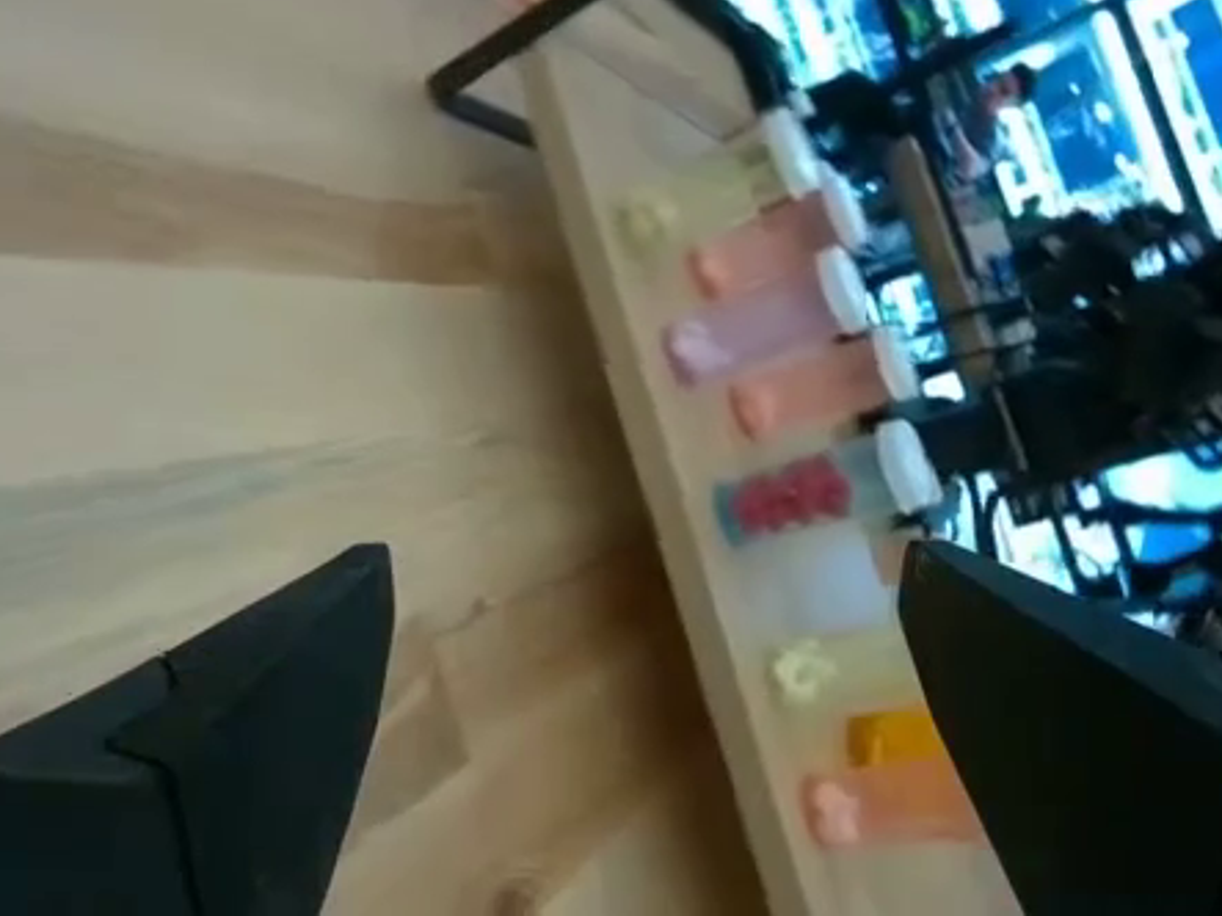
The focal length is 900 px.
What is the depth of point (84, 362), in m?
0.17
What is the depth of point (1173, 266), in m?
0.52
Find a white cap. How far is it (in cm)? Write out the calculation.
Location: (903, 459)
Opposite edges: (889, 424), (924, 508)
Span in pixels = √((924 - 889)² + (508 - 424)²) = 91 px
Physical span ≈ 2.7 cm
Depth = focal length · physical span / span in pixels = 900 · 2.7 / 91 = 26.7 cm
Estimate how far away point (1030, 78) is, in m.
3.54
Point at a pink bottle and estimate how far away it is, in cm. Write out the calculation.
Location: (793, 313)
Opposite edges: (668, 358), (861, 284)
Span in pixels = √((861 - 668)² + (358 - 284)²) = 207 px
Physical span ≈ 6.4 cm
Depth = focal length · physical span / span in pixels = 900 · 6.4 / 207 = 27.8 cm
